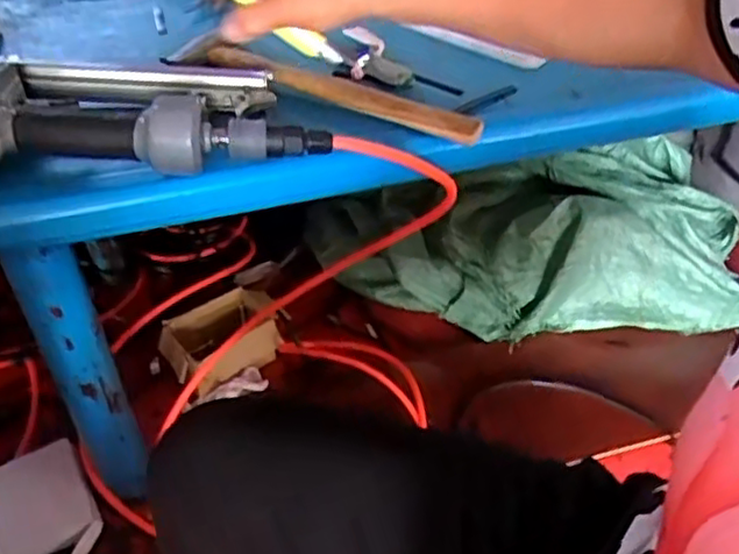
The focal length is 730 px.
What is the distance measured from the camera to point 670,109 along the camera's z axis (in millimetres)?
652

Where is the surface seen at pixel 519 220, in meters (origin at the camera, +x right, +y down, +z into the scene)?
(0.224, -0.084, 1.087)

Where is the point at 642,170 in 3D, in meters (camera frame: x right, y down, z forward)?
(0.416, -0.162, 1.105)

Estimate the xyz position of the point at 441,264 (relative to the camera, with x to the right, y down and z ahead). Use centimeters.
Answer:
(10.6, -1.8, 107.2)

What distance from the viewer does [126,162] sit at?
52.5 cm

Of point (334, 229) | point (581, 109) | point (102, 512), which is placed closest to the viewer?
point (581, 109)

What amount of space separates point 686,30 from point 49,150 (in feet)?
1.35

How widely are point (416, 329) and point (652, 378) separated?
1.137 ft

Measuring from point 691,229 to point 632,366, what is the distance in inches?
8.78

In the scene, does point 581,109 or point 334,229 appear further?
point 334,229

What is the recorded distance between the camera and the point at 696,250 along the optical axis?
1092 millimetres

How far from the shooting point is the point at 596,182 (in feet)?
3.60

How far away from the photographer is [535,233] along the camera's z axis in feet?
3.56

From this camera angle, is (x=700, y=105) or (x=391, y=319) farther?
(x=391, y=319)

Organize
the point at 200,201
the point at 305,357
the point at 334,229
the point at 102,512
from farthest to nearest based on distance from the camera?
1. the point at 334,229
2. the point at 305,357
3. the point at 102,512
4. the point at 200,201

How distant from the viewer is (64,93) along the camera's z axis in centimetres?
56.9

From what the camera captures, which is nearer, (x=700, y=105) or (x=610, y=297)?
(x=700, y=105)

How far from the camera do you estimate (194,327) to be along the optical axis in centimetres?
100.6

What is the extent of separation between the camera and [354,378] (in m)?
1.01

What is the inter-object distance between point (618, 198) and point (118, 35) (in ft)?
2.43

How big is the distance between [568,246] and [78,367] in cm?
67.8

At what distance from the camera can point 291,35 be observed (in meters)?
0.49
